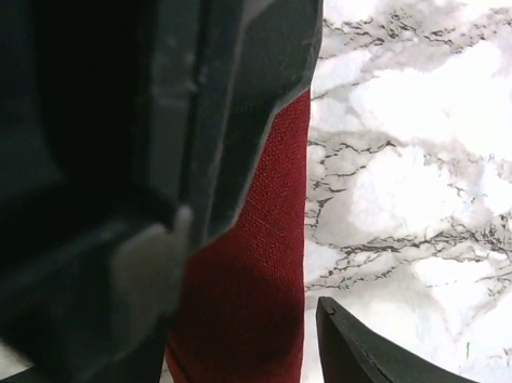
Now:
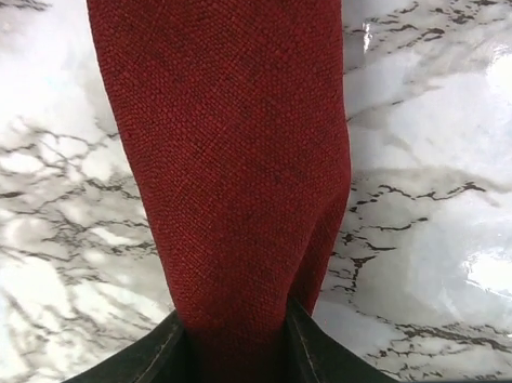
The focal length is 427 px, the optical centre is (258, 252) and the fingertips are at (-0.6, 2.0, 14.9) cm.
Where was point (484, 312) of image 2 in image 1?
[389, 228]
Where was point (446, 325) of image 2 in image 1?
[369, 241]
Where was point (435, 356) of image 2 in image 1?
[361, 266]
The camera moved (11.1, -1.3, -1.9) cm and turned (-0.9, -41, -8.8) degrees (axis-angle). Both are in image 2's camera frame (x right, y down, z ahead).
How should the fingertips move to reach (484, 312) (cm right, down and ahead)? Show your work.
In image 1: (389, 228)
Lens distortion: small
Without the rotation = (389, 228) rotated by (0.9, 41, 8.8) degrees = (948, 273)
Disparity in x = 948 − 484 = 464 px
Pixels from centre = 948 − 258 = 690 px
Depth = (focal length × move right − pixels from centre × move ahead) ÷ disparity = (427 × 11.1 − 690 × (-1.9)) ÷ 464 = (4739.7 − (-1311)) ÷ 464 = 6050.7 ÷ 464 = 13.0 cm
Right of the camera = (x − centre x) × depth ÷ focal length = (484 − 258) × 13.0 ÷ 427 = 6.9 cm
Down from the camera = (y − centre y) × depth ÷ focal length = (312 − 252) × 13.0 ÷ 427 = 1.8 cm
From the fingertips = (right, down, depth) − fingertips = (6.9, 1.8, 13.0) − (-0.6, 2.0, 14.9) = (7.5, -0.2, -1.9) cm
Between the fingers? no
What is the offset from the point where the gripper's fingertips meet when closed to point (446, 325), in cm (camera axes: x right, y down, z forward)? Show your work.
In image 1: (369, 241)
Lens distortion: small
Without the rotation = (369, 241) rotated by (0.9, 41, 8.8) degrees = (881, 289)
Disparity in x = 881 − 446 = 435 px
Pixels from centre = 881 − 258 = 623 px
Depth = (focal length × move right − pixels from centre × move ahead) ÷ disparity = (427 × 11.1 − 623 × (-1.9)) ÷ 435 = (4739.7 − (-1183.7)) ÷ 435 = 5923.4 ÷ 435 = 13.6 cm
Right of the camera = (x − centre x) × depth ÷ focal length = (446 − 258) × 13.6 ÷ 427 = 6.0 cm
Down from the camera = (y − centre y) × depth ÷ focal length = (325 − 252) × 13.6 ÷ 427 = 2.3 cm
From the fingertips = (right, down, depth) − fingertips = (6.0, 2.3, 13.6) − (-0.6, 2.0, 14.9) = (6.6, 0.3, -1.3) cm
Between the fingers? no
